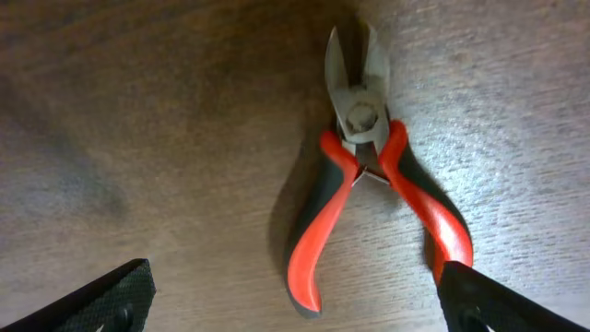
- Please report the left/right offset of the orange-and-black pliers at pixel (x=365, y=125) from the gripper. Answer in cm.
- 2.0 centimeters right
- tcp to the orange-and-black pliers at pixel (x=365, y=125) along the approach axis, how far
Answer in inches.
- 0.2 inches
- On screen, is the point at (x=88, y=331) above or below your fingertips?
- below
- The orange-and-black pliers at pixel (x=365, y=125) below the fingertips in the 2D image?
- no
